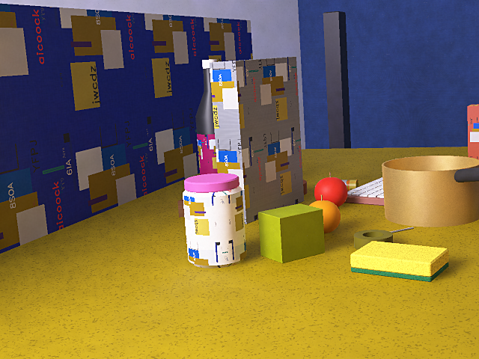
**Question:** What distance is the pot near (431, 191) from the camera at?
A: 1.14 metres B: 1.61 metres
**Answer:** A

**Question:** what is distance between the box near (291, 232) and pixel (275, 200)
A: 0.65 metres B: 0.33 metres
**Answer:** B

**Question:** Distance from camera: which is greater, pixel (456, 191) or pixel (460, 1)?
A: pixel (456, 191) B: pixel (460, 1)
**Answer:** B

**Question:** Find the distance between the box near (291, 232) and the camera.
A: 1.59 metres B: 1.00 metres C: 0.63 metres D: 2.53 metres
**Answer:** B

**Question:** i need the depth for the sponge near (400, 260)
A: 0.45 metres B: 0.90 metres
**Answer:** B

**Question:** Let me know the depth of pixel (275, 200).
A: 2.63 metres B: 1.33 metres
**Answer:** B

